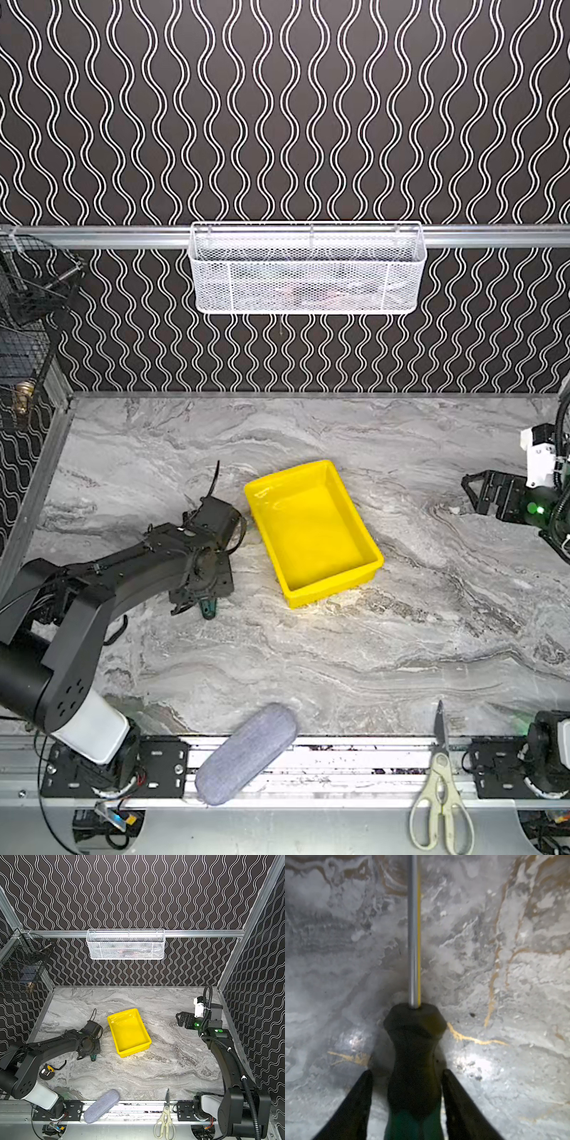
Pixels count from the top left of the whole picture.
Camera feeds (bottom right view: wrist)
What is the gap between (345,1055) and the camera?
90 mm

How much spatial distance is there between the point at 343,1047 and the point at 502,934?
0.104m

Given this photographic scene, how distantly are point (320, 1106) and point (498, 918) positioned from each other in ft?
0.473

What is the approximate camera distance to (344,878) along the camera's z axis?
7.1 cm

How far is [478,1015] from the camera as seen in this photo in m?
0.093

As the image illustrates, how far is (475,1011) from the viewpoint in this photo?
92 mm

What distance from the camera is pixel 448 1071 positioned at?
9.3cm

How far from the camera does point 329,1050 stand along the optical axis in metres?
0.088

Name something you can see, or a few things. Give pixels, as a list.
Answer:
- screwdriver [413, 1052]

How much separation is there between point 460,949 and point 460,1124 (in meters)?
0.074

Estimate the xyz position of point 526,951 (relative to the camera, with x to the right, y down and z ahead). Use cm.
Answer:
(5.1, -2.2, 8.8)

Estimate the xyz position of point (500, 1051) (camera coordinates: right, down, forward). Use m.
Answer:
(0.042, 0.029, 0.099)

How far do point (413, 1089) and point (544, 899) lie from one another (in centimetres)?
10.4

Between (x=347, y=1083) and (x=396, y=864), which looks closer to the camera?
(x=396, y=864)

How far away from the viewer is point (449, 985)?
0.088 metres

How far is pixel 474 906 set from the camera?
81 millimetres

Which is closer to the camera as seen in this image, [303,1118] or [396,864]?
[396,864]
